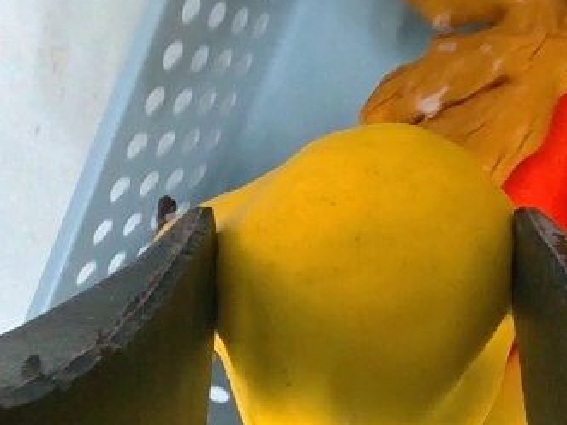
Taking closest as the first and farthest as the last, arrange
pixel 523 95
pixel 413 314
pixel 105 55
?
1. pixel 413 314
2. pixel 523 95
3. pixel 105 55

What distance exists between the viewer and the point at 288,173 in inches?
5.34

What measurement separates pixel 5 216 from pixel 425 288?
0.844ft

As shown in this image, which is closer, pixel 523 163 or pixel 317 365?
pixel 317 365

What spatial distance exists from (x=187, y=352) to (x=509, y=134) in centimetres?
13.0

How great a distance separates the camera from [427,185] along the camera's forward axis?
130mm

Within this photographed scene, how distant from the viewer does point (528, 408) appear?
0.420 feet

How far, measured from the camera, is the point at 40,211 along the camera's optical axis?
331mm

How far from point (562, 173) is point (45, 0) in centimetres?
22.3

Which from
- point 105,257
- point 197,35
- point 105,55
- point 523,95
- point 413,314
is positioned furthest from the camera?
point 105,55

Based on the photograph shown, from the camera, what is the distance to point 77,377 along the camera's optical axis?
0.244 ft

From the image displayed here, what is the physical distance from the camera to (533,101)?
20.2 cm

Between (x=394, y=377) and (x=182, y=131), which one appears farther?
(x=182, y=131)

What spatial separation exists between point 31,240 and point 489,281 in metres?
0.250

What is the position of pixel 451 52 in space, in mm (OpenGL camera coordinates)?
(51, 48, -215)

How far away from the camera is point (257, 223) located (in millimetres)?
131

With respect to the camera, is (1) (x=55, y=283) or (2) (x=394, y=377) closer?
(2) (x=394, y=377)

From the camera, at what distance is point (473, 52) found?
0.691ft

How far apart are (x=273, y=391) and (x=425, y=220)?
3.9 cm

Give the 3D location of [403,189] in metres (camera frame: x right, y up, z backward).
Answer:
(0.021, 0.004, -0.129)

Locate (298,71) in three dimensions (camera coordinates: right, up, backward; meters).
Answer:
(0.006, 0.054, -0.278)

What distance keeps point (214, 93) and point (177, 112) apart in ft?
0.066

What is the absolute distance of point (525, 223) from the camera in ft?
0.428
